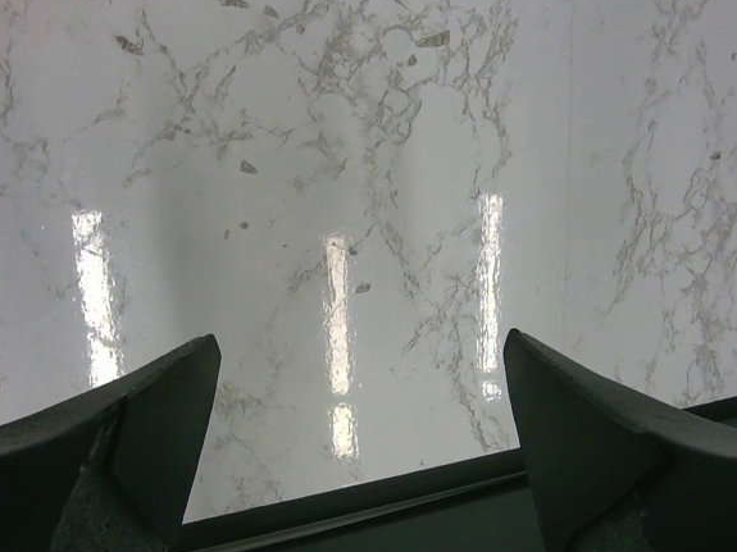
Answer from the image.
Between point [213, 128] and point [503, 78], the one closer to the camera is point [213, 128].
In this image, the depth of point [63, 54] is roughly 25.5cm.
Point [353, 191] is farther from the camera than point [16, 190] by 6.5cm.
